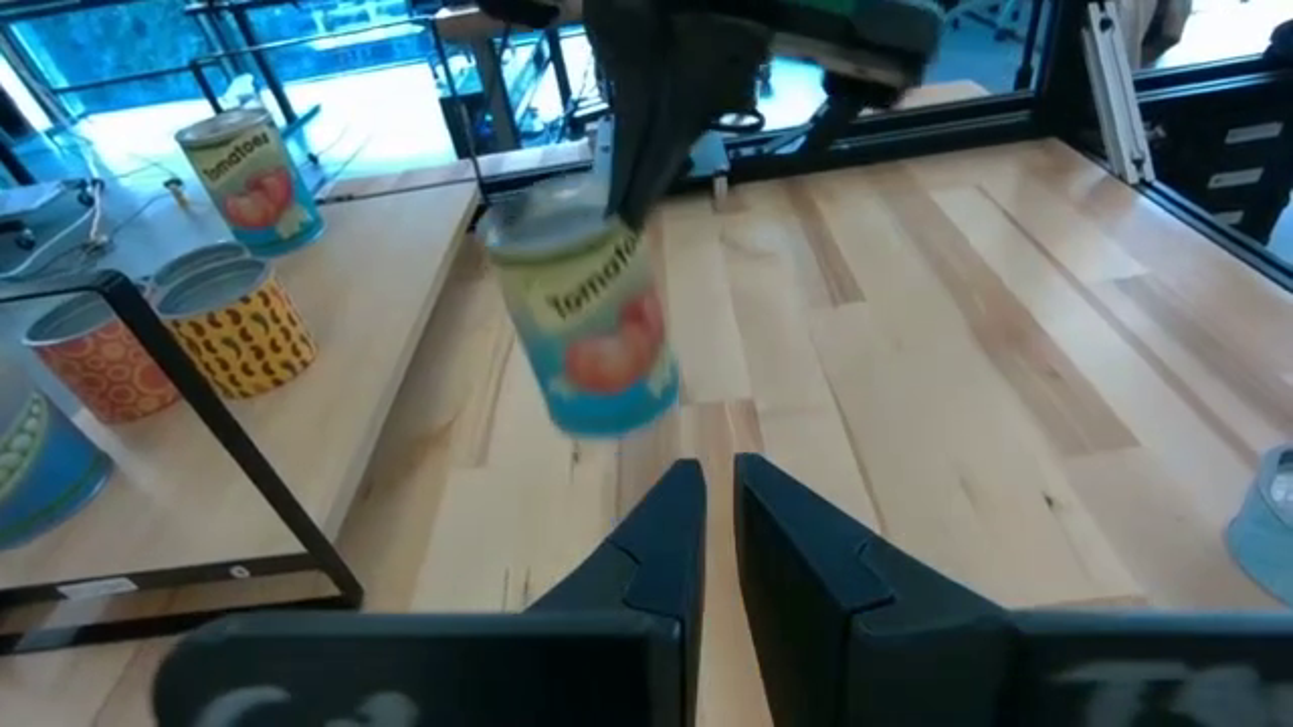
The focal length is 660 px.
Prompt: Confirm or deny: the can located at 231,144 is wider than 3.6 centimeters. Return a boolean.
Response: true

Prompt: What's the z-distance of the can located at 231,144 from the camera? Report lengths in centimetres. Number only.
Response: 47.4

